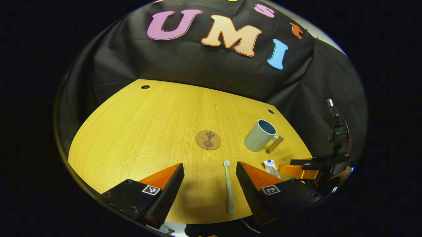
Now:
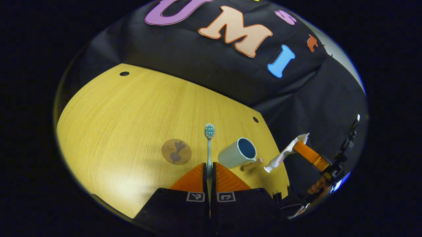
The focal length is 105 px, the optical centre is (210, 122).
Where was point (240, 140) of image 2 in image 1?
[260, 121]
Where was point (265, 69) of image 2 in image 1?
[267, 64]
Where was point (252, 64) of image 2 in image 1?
[253, 62]
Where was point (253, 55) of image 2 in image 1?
[252, 54]
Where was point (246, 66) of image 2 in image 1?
[250, 65]
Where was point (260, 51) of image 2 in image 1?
[257, 49]
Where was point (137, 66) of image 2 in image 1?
[154, 80]
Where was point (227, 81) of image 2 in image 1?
[237, 81]
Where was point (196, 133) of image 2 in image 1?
[222, 125]
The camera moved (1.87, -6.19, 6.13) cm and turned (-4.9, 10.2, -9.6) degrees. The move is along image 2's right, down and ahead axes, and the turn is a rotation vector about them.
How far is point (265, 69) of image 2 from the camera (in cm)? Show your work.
Same point in image 1: (267, 64)
Lens distortion: too large to triangulate
Depth ≈ 50.5 cm
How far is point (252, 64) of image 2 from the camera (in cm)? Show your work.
Same point in image 1: (253, 62)
Lens distortion: too large to triangulate
Depth ≈ 48.3 cm
